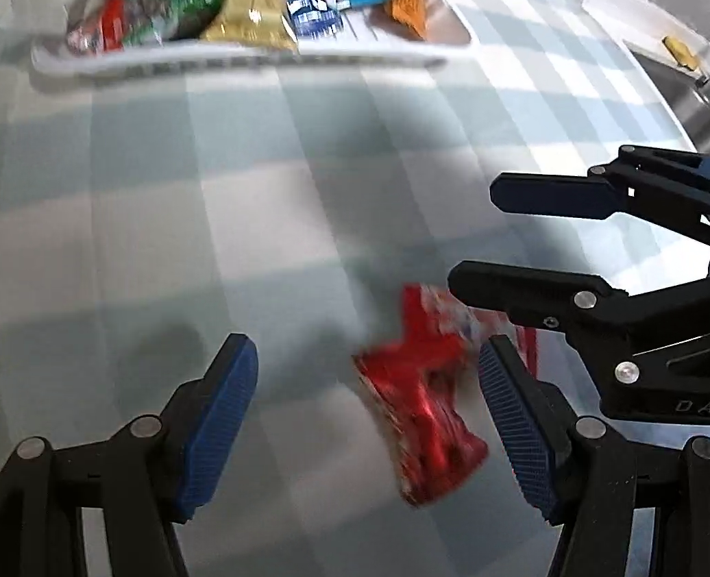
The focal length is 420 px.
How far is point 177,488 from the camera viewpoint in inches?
2.67

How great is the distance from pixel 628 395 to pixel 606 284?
0.038m

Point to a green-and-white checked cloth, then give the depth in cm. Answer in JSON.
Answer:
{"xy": [106, 206], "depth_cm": 16.4}

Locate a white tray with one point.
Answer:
[245, 55]

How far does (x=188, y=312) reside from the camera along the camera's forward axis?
0.163 metres

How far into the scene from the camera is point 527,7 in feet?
1.198

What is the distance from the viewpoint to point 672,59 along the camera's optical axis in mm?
580

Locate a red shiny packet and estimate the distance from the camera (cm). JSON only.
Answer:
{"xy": [422, 399], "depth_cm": 15.8}

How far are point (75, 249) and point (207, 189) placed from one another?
0.068 metres

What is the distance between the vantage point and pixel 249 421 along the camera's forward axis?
0.518 feet

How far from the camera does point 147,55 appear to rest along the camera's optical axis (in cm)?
16.5

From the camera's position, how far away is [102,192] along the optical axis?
165mm

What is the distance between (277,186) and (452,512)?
17.2 centimetres

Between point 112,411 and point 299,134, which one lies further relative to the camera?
point 299,134

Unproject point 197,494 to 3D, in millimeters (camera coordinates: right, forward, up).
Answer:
(-31, 74, -42)

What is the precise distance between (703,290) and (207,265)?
0.602 feet

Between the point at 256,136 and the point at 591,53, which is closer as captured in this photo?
the point at 256,136

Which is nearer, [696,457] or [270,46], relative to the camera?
[696,457]

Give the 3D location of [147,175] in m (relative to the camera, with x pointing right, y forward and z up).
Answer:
(-0.097, 0.175, 0.050)

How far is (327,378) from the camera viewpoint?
173mm
